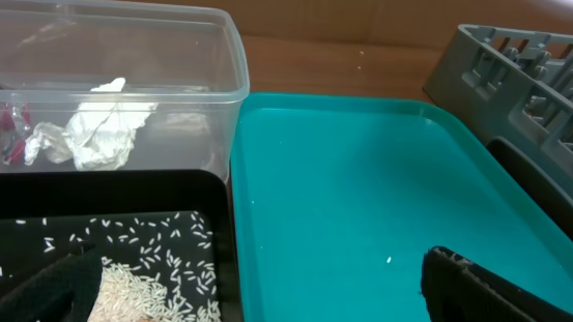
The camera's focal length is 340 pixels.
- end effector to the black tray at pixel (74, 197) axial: 14 centimeters
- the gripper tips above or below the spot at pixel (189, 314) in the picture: Above
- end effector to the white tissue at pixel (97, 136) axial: 16 centimeters
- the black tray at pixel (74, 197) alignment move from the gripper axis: 14 centimeters left, 8 centimeters down
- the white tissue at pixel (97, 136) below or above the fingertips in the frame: Above
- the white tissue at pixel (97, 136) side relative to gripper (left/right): Left
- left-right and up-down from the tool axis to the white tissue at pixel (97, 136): 12 centimeters left, 4 centimeters down
